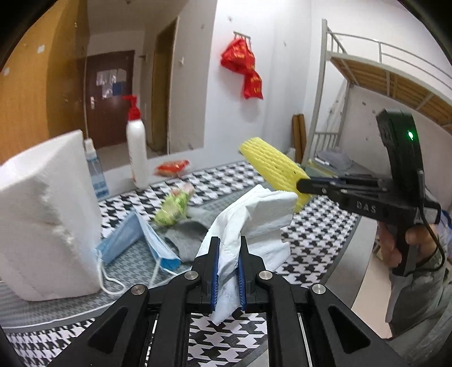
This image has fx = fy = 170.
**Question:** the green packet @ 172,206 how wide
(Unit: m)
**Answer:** 0.040 metres

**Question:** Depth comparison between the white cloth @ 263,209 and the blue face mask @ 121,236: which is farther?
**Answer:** The blue face mask

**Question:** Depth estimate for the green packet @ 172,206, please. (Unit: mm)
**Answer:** 248 millimetres

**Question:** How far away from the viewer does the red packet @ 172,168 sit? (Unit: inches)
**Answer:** 15.8 inches

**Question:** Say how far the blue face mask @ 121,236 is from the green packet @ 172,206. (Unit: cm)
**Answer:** 8.8 centimetres

